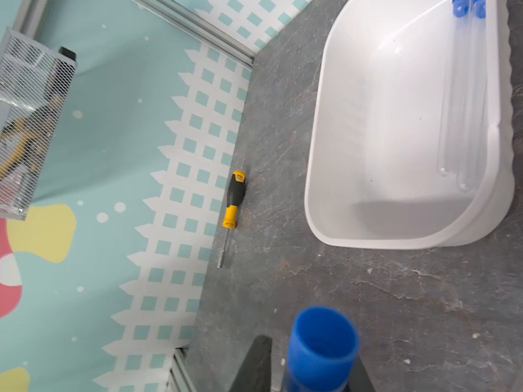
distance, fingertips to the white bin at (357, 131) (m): 0.259
